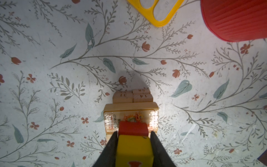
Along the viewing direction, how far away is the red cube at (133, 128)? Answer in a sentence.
It's about 95 millimeters away.
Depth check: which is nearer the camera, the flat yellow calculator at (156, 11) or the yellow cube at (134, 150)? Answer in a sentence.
It looks like the yellow cube is nearer.
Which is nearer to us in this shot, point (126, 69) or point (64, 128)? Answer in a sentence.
The nearer one is point (126, 69).
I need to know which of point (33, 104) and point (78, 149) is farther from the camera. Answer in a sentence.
Point (78, 149) is the more distant one.
